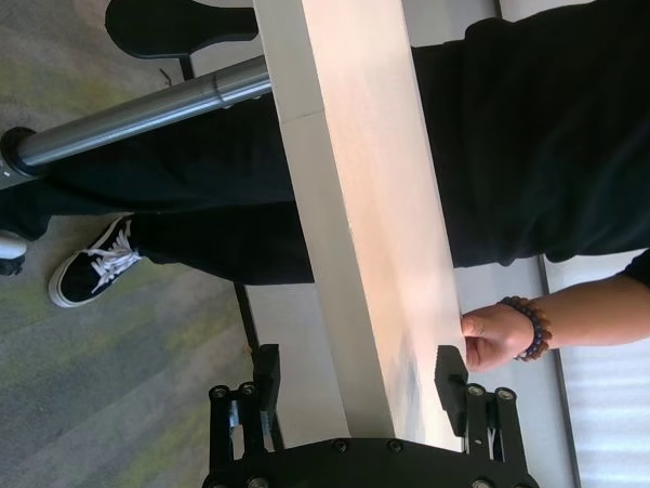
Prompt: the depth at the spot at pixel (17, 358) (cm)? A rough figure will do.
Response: Estimated at 80 centimetres.

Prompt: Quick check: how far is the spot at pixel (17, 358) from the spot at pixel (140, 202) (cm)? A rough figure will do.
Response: It comes to 41 centimetres.

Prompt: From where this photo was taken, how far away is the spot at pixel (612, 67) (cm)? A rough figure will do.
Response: The depth is 48 centimetres.

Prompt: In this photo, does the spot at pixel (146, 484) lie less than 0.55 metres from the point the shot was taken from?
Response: no

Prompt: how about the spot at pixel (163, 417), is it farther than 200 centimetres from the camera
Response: no

